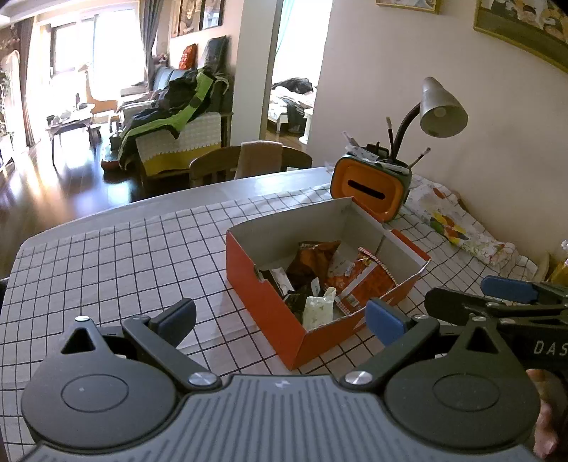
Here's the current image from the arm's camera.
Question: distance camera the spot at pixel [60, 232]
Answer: About 47.8 cm.

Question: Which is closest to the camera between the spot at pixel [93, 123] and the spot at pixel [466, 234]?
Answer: The spot at pixel [466, 234] is closer to the camera.

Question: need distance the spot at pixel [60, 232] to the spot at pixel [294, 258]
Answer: Somewhere around 55.9 cm.

